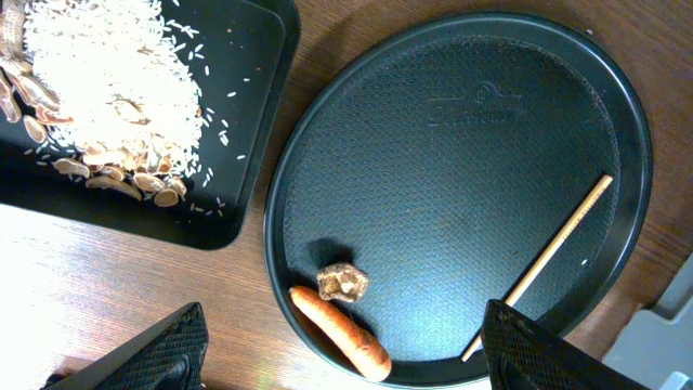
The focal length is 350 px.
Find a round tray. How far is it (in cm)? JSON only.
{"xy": [460, 137], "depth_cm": 30.4}
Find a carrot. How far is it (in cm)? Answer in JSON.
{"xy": [357, 342], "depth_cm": 32.7}
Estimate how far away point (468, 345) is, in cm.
38.3
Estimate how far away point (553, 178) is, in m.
0.333
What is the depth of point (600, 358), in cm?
43.2
